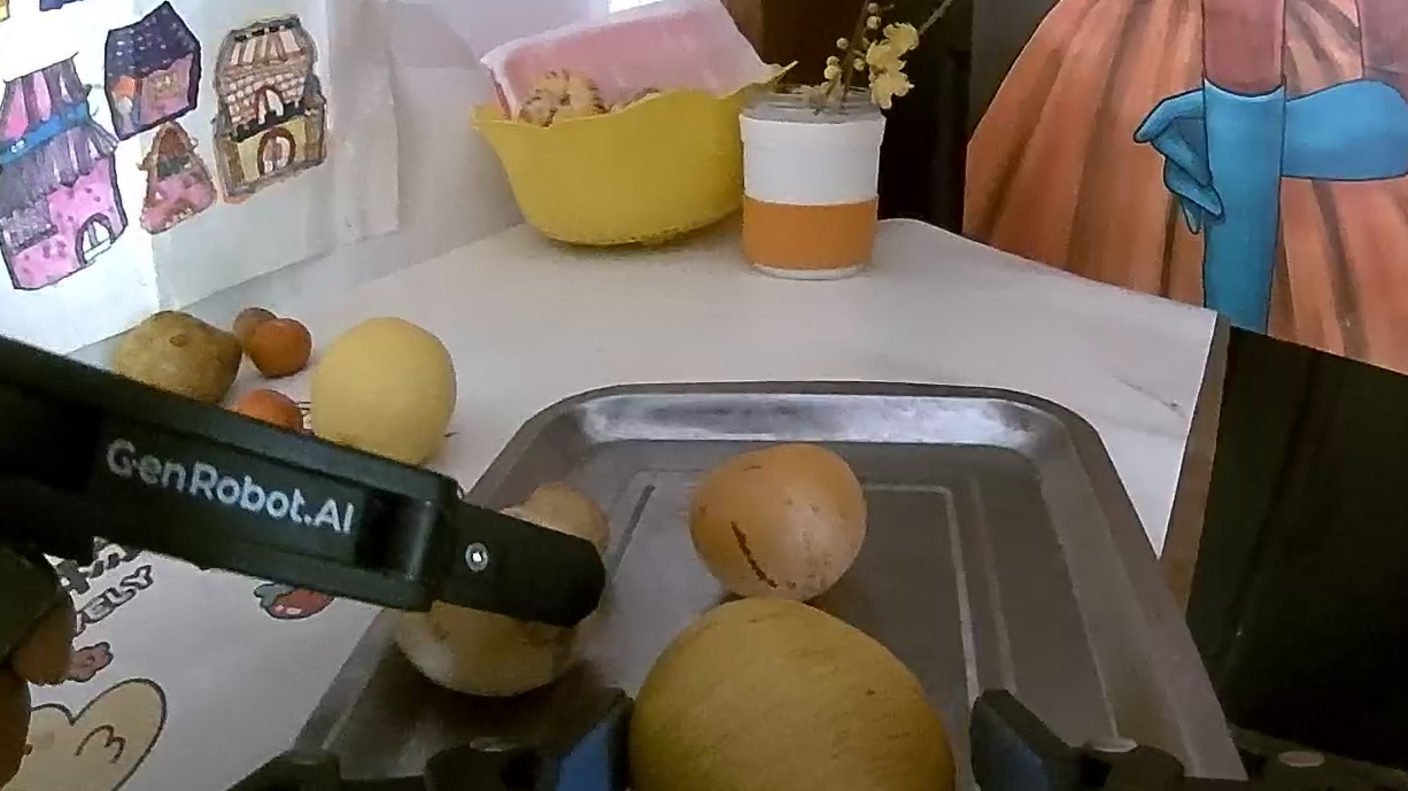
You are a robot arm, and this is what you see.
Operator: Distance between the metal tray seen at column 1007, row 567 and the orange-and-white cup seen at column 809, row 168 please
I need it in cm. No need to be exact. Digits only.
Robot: 29
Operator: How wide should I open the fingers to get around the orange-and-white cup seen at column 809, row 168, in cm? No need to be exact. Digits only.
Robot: 8
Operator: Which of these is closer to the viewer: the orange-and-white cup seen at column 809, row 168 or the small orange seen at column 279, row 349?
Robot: small orange
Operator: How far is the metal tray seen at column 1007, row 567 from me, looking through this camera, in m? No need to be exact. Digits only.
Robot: 0.25
